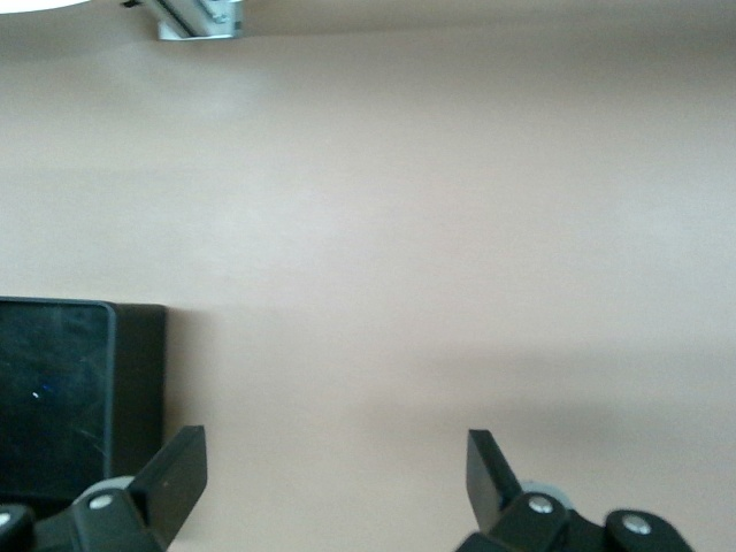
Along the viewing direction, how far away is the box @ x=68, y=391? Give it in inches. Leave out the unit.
19.2
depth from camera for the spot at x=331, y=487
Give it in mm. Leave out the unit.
464
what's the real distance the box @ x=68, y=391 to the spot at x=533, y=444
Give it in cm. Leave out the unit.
50.0
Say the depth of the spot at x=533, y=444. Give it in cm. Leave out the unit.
44.4
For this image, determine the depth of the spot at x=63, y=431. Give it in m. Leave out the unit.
0.487
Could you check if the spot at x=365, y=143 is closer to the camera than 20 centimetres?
No.
